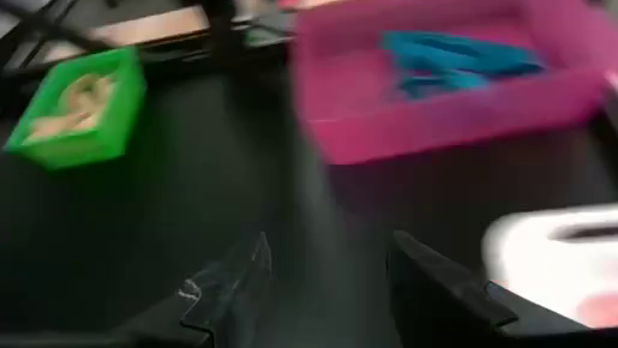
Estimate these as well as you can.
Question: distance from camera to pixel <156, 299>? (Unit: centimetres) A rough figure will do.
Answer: Approximately 32 centimetres.

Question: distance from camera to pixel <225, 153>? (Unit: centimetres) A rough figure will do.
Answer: Approximately 41 centimetres.

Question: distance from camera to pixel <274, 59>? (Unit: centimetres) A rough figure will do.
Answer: Approximately 50 centimetres.

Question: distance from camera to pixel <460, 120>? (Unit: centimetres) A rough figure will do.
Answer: Approximately 33 centimetres.

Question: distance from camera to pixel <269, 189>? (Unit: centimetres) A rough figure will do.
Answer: Approximately 37 centimetres.

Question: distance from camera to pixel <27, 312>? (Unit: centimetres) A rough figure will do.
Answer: Approximately 34 centimetres.

